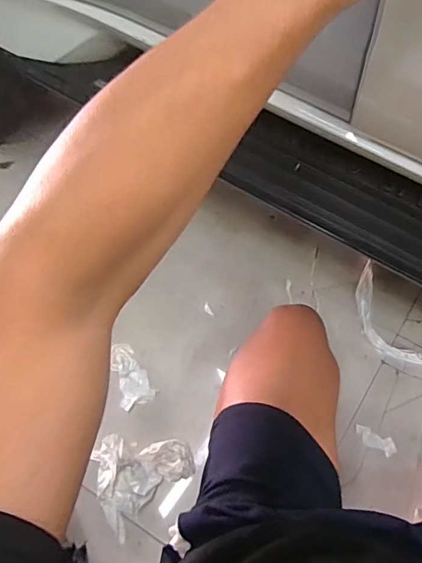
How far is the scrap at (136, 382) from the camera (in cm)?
98.0
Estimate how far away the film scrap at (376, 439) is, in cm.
94.0
